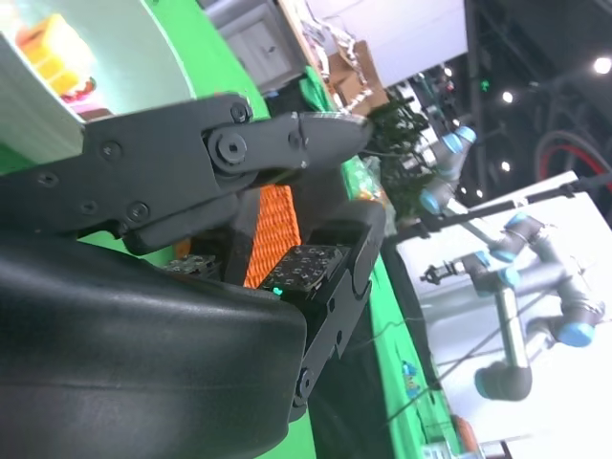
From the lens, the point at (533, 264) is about 162 centimetres away.
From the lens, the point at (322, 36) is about 224 centimetres away.
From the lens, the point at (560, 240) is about 158 centimetres away.
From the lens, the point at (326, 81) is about 223 centimetres away.
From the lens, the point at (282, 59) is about 221 centimetres away.
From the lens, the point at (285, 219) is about 54 centimetres away.
